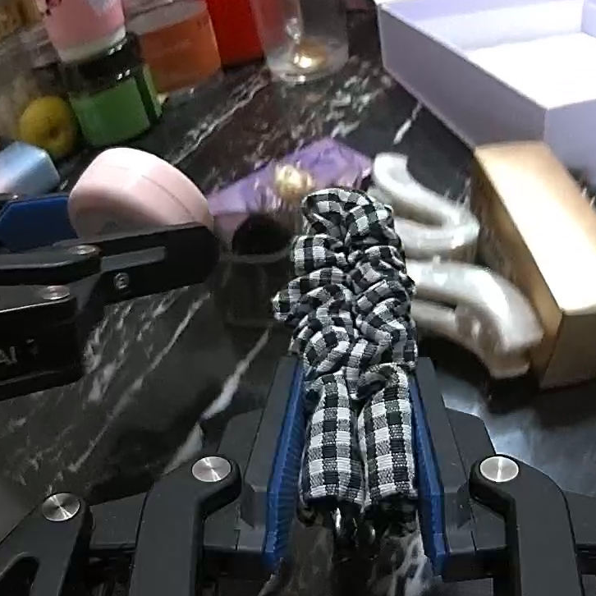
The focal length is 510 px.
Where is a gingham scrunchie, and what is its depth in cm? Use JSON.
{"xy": [345, 305], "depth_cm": 12.1}
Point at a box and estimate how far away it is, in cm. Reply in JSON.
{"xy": [481, 8], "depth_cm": 40.6}
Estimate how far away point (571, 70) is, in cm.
37.9
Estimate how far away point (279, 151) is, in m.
0.330
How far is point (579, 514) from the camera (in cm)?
6.7
